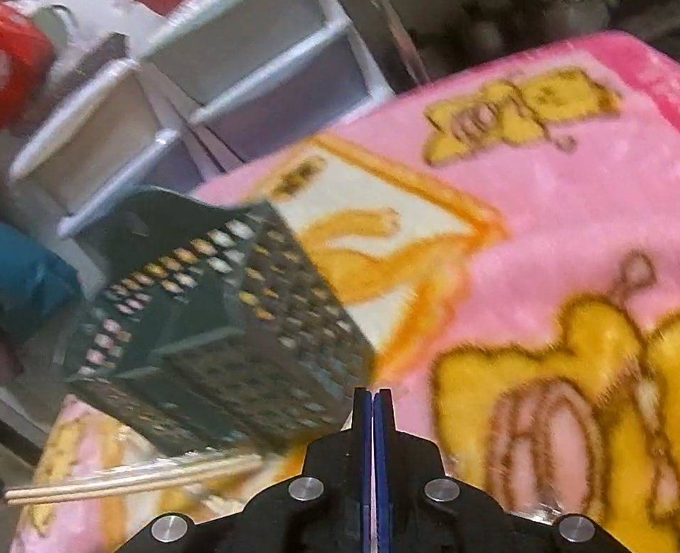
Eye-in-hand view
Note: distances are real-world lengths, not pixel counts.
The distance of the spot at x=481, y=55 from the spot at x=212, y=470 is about 101.2 centimeters.
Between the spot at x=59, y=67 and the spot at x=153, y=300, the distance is 72.5 centimeters.
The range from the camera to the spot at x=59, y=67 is 64.7 centimeters.
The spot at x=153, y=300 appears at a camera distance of 25.5 centimeters.
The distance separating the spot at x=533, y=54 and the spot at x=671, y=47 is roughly 77.6 centimeters.
